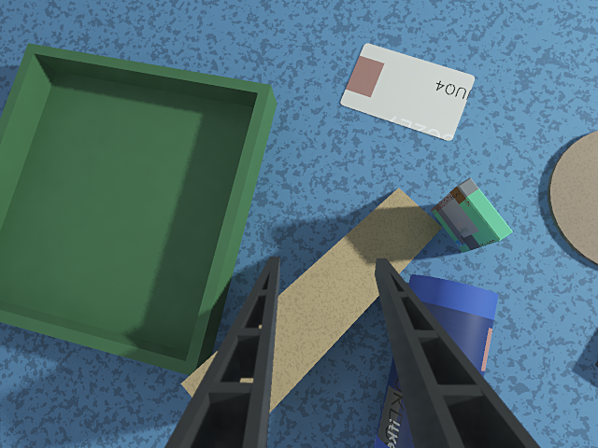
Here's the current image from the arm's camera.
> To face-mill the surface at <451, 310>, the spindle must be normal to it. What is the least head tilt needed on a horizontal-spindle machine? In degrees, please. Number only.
80
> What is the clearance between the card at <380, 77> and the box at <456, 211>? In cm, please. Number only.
5
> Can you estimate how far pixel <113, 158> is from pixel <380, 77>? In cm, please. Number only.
21
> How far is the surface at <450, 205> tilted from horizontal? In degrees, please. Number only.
90
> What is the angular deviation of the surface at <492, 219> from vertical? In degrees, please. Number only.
89
